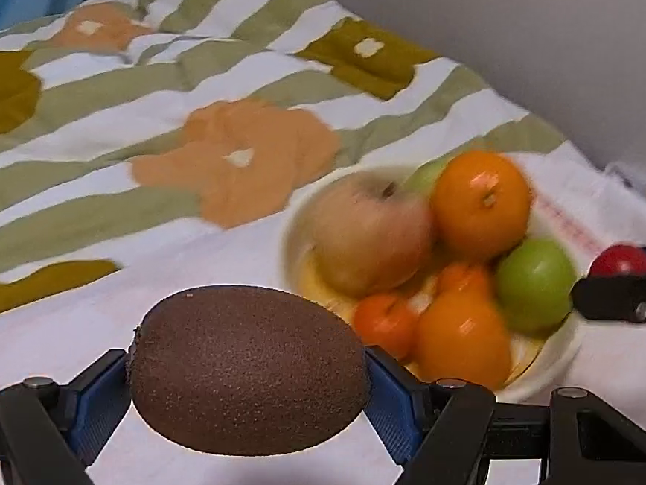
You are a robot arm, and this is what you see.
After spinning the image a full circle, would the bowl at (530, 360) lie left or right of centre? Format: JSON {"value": "right"}
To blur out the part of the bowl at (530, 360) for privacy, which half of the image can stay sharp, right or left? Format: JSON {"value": "left"}
